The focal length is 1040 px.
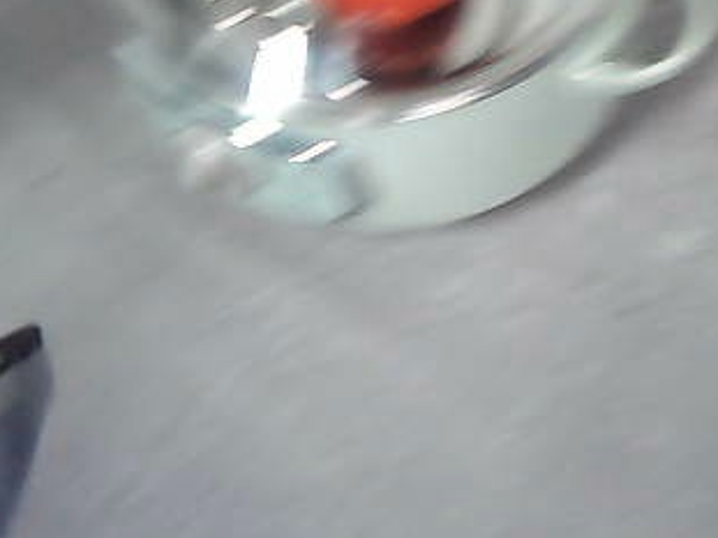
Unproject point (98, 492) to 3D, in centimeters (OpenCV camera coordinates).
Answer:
(-11.6, 9.9, 49.1)

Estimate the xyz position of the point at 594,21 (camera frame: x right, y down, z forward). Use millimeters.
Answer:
(90, -95, 388)

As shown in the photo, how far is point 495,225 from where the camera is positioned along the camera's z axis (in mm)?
508

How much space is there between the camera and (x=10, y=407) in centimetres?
11.9

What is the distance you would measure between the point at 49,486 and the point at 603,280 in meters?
0.271

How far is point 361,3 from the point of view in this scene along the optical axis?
0.459 m

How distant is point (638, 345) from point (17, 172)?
32.3 centimetres

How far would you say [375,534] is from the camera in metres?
0.471

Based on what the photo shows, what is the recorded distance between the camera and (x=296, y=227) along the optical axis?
520 mm

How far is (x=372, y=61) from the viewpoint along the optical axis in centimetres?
49.8

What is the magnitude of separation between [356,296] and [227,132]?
0.415 feet

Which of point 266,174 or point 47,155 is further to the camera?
point 47,155

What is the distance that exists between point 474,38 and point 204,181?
6.28 inches

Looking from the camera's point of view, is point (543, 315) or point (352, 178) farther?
point (543, 315)

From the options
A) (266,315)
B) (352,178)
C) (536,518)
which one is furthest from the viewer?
(266,315)

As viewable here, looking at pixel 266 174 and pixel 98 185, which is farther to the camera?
pixel 98 185

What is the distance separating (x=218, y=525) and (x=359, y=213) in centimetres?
15.1

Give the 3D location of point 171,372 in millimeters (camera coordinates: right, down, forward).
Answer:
(-87, 48, 504)

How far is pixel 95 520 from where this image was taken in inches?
19.19

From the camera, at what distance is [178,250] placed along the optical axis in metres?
0.522

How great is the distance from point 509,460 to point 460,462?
0.071 ft

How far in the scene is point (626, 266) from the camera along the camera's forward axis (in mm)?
493

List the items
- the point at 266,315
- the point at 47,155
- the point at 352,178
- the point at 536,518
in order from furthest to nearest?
the point at 47,155 → the point at 266,315 → the point at 536,518 → the point at 352,178
